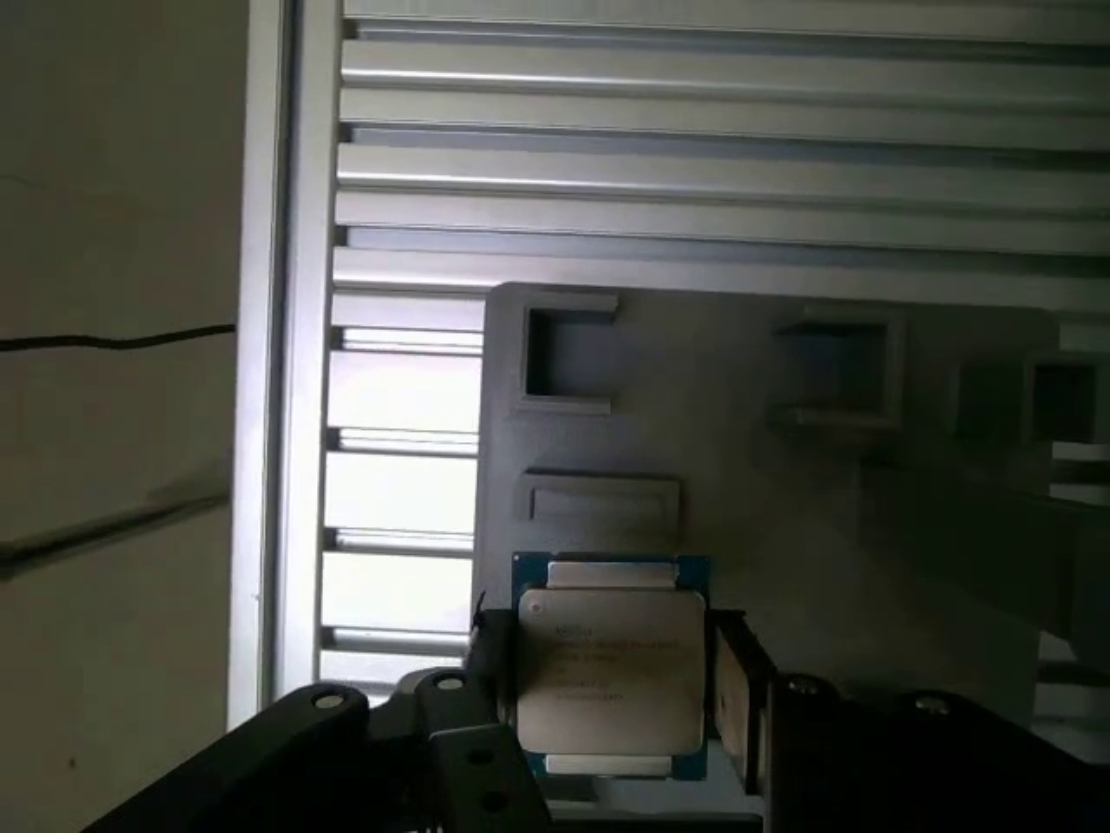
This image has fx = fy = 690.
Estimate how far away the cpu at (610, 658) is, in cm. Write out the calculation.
Actual size ≈ 5.0 cm
Edge pixels: (609, 777), (612, 555)
Apparent size = √((612 − 609)² + (777 − 555)²) = 222 px
Distance from the camera = focal length × actual size / apparent size = 690 × 5.0 / 222 = 15.5 cm
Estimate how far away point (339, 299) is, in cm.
26.7
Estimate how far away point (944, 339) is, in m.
0.257
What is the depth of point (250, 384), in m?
0.268
